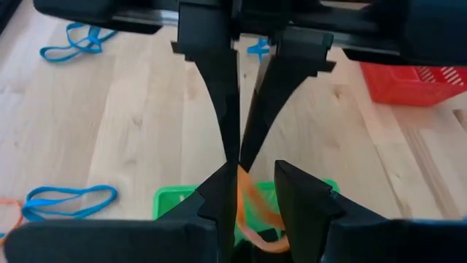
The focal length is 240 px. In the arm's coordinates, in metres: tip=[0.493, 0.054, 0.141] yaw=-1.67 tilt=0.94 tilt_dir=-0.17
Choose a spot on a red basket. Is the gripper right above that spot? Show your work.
Red basket: pixel (416, 86)
Going straight down, the gripper lands at: (233, 234)
Gap right in the image ≈ 0.220 m
Gap up in the image ≈ 0.162 m
Image right, in the arm's axes = (cos(yaw), sin(yaw)) = (cos(-1.67), sin(-1.67)) = (-0.099, -0.995)
Image up, in the arm's axes = (-sin(yaw), cos(yaw)) = (0.995, -0.099)
Move = gap right · image right + gap up · image up = 0.220 · (-0.099, -0.995) + 0.162 · (0.995, -0.099) = (0.139, -0.235) m
New position = tip + move = (0.493, 0.054) + (0.139, -0.235) = (0.632, -0.181) m
Length of the move = √(0.139² + (-0.235)²) = 0.273 m
Lined up (within 0.02 m)? 0.273 ≥ 0.02, so no
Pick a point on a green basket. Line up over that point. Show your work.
Green basket: pixel (171, 194)
Going straight down, the gripper lands at: (233, 234)
Gap right in the image ≈ -0.054 m
Gap up in the image ≈ 0.018 m
Image right, in the arm's axes = (cos(yaw), sin(yaw)) = (cos(-1.67), sin(-1.67)) = (-0.099, -0.995)
Image up, in the arm's axes = (-sin(yaw), cos(yaw)) = (0.995, -0.099)
Move = gap right · image right + gap up · image up = -0.054 · (-0.099, -0.995) + 0.018 · (0.995, -0.099) = (0.023, 0.052) m
New position = tip + move = (0.493, 0.054) + (0.023, 0.052) = (0.516, 0.106) m
Length of the move = √(0.023² + 0.052²) = 0.057 m
Lined up before moving (within 0.02 m)? 0.057 ≥ 0.02, so no
